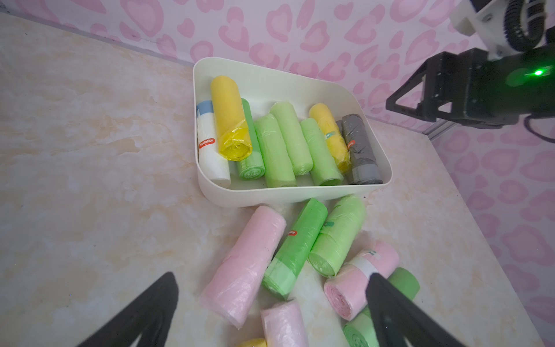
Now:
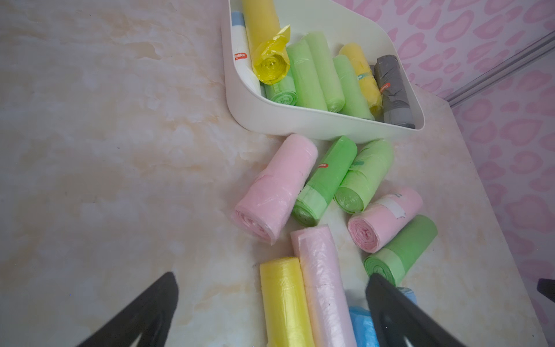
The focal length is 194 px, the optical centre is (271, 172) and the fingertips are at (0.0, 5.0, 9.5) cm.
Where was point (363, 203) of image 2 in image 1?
[334, 269]
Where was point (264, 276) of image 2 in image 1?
out of view
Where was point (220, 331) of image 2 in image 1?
out of view
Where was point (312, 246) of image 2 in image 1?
[276, 330]
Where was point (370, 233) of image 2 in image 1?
[344, 299]
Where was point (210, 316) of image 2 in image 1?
out of view
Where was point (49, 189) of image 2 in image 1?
[27, 299]
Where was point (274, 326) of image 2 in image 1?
out of view
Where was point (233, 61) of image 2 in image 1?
[199, 150]
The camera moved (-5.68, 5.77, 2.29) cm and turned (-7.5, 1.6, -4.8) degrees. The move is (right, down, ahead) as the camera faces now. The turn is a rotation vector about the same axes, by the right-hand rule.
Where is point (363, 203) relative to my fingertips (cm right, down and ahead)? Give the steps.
In image 1: (334, 269)
Lens distortion: small
Corrected for the turn = (334, 269) rotated by (7.5, -1.6, 4.8) degrees = (318, 243)
Parallax in x = 318 − 363 = -45 px
Pixels from centre = 318 − 271 = 47 px
Depth = (focal length × move right − pixels from centre × move ahead) ÷ parallax = (194 × (-5.68) − 47 × 2.29) ÷ (-45) = (-1101.92 − 107.63) ÷ (-45) = -1209.55 ÷ (-45) = 26.9 cm
Right of the camera ≈ 12.8 cm
Down from the camera ≈ 4.0 cm
From the fingertips = (right, down, depth) − fingertips = (12.8, 4.0, 26.9) − (0.0, 5.0, 9.5) = (12.8, -1.0, 17.4) cm
Between the fingers? no
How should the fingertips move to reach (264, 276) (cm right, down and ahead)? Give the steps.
In image 1: out of view, so can't triangulate
Depth ≈ 19.6 cm
Right of the camera ≈ -0.7 cm
Down from the camera ≈ 9.8 cm
From the fingertips = (right, down, depth) − fingertips = (-0.7, 9.8, 19.6) − (0.0, 5.0, 9.5) = (-0.7, 4.8, 10.1) cm
Between the fingers? no
